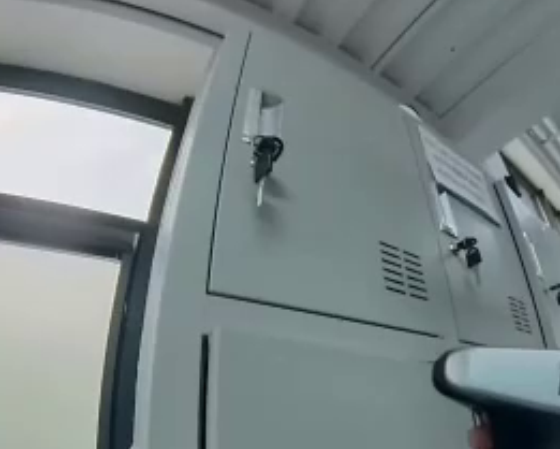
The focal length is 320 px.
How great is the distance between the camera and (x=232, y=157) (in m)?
0.32

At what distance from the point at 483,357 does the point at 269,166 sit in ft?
0.77

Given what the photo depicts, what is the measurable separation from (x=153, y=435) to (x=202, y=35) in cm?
145.8

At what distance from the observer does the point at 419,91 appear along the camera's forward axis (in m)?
1.68

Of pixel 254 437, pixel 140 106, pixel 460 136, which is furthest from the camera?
pixel 460 136

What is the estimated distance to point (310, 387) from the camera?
0.699ft

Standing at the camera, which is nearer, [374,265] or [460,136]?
[374,265]

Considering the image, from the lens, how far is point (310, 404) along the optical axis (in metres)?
0.20

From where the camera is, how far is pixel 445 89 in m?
1.65

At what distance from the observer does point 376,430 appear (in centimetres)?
21.3

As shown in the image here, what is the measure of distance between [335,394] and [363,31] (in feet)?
5.46

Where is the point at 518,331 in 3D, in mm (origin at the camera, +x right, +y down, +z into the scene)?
(376, 150, 407)

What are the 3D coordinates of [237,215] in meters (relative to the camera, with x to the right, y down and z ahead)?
(-0.036, -0.008, 0.279)

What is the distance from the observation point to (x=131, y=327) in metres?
0.82

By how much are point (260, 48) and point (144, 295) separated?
693mm

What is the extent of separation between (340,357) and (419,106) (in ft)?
5.88

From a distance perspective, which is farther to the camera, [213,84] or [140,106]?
[140,106]

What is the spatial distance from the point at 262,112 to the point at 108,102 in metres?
1.27

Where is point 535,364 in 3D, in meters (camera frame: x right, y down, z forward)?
(0.120, 0.059, 0.113)

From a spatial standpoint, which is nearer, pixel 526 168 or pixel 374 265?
pixel 374 265

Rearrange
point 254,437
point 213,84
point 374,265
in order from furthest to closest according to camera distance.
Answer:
point 213,84 → point 374,265 → point 254,437

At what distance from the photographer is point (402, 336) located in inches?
11.29

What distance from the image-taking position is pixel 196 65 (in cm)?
132.6
